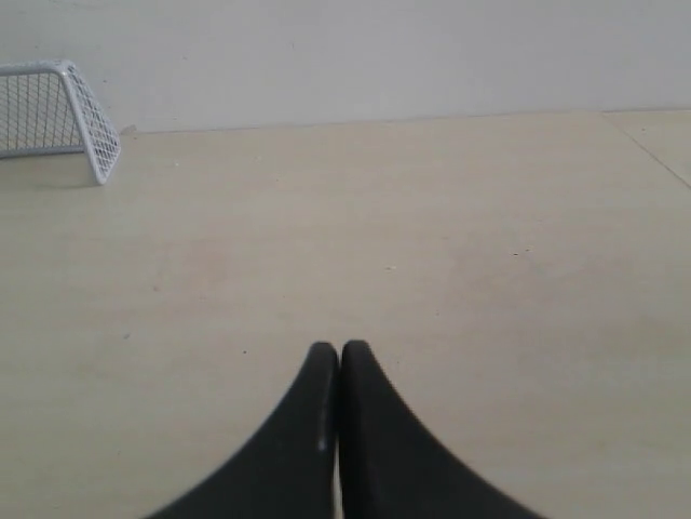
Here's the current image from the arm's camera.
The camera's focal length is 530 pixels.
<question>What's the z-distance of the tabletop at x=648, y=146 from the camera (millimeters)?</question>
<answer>599</answer>
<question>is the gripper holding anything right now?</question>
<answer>No, the dark fingers look closed together with nothing visible between them.</answer>
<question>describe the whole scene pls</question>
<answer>A mostly bare, pale wood-coloured surface with a few small dark specks runs back to a plain light wall. A small white frame with netting, like a toy goal, stands at the far left, partly cut off by the edge of the photo. Two dark gripper fingers come up from the bottom centre.</answer>
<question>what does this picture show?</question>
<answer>A robot gripper's view over a nearly empty pale surface, with a small white netted goal near the wall at the back left.</answer>
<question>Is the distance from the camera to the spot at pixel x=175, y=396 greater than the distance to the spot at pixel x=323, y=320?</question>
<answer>No</answer>
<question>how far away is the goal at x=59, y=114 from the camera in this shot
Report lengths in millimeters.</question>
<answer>620</answer>
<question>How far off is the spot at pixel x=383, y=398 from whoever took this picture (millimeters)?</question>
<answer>90</answer>
